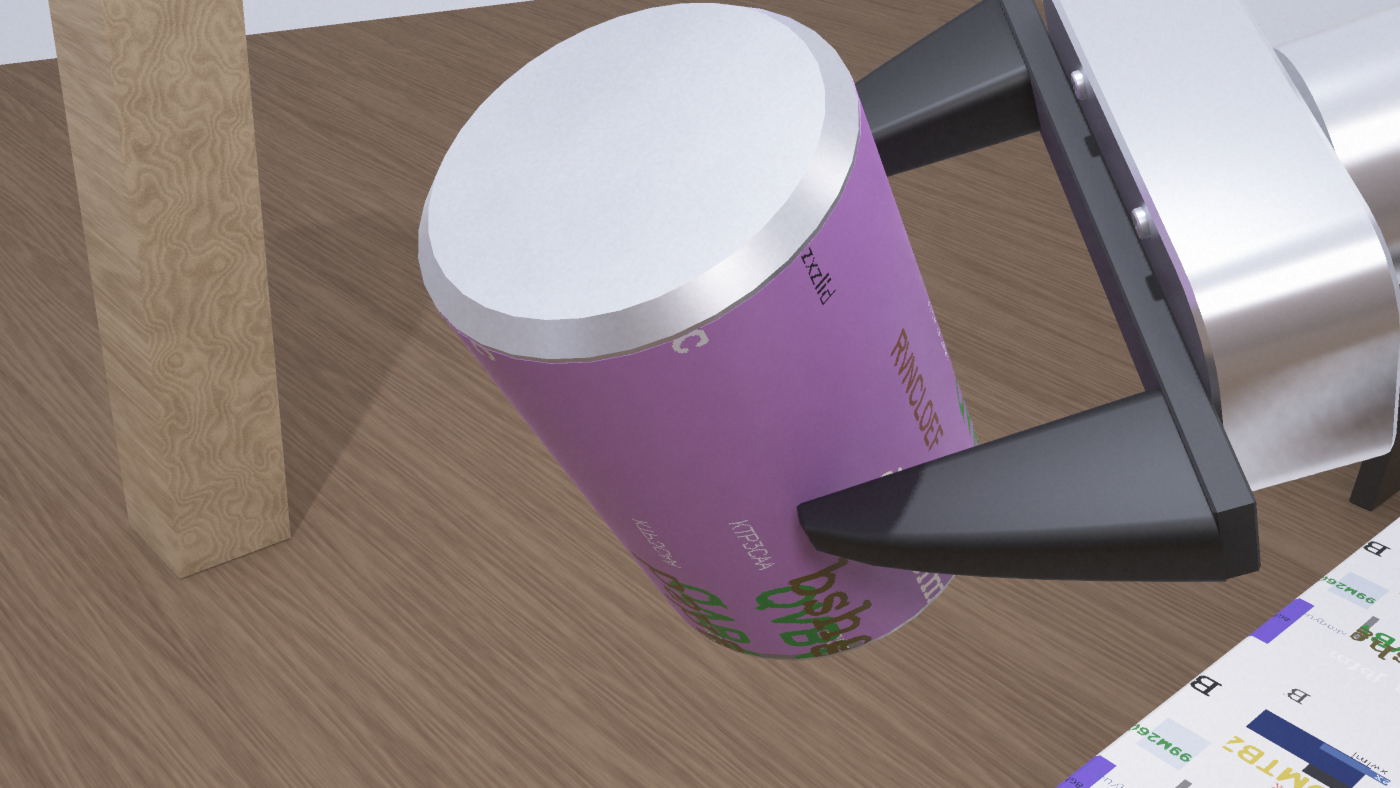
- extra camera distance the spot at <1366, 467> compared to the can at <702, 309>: 202.4cm
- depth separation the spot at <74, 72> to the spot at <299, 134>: 194.2cm
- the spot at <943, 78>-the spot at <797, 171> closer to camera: the spot at <797, 171>
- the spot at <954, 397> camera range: 25.4cm
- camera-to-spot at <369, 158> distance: 344.0cm
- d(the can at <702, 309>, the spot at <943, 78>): 10.2cm
